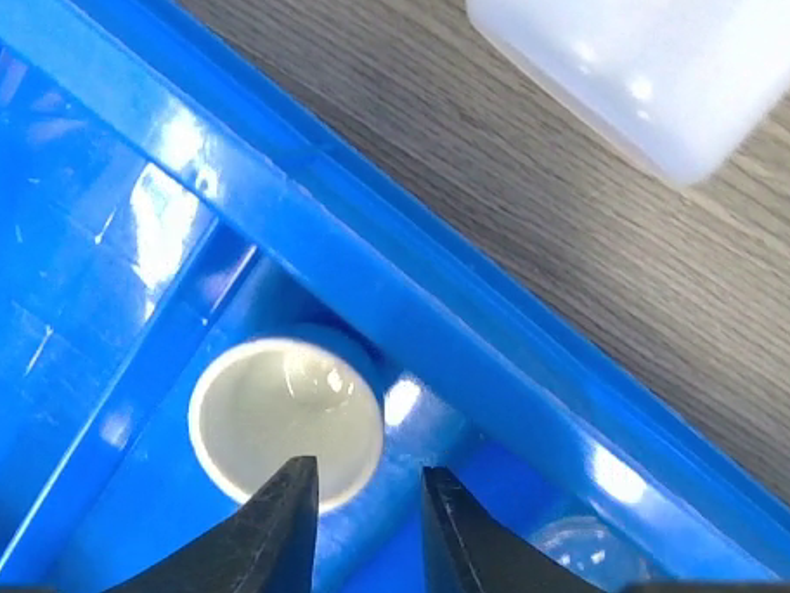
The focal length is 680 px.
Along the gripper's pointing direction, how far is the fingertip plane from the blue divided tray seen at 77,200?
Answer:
7.6 cm
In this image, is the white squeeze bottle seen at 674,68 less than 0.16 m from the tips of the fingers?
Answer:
yep
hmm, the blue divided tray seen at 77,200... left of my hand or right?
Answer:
left
